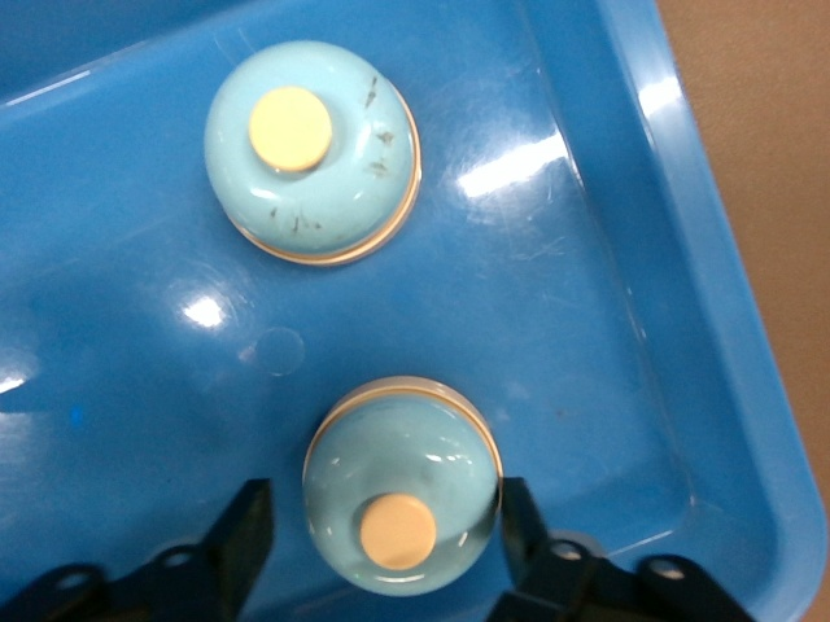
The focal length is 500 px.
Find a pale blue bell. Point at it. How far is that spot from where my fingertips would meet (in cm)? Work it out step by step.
Where the fingertips would meet: at (384, 495), depth ≈ 16.4 cm
Pale blue bell: at (403, 486), depth ≈ 13.1 cm
Ahead = object depth − fingertip depth = 13.1 − 16.4 = -3.3 cm
Right of the fingertips ≈ 0.7 cm
Down from the fingertips ≈ -1.4 cm
Total distance = √(ahead² + right² + down²) = √((-3.3)² + 0.7² + (-1.4)²) = 3.7 cm
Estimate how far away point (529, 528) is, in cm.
12.2
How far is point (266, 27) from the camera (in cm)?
16.3
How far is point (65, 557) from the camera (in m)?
0.176
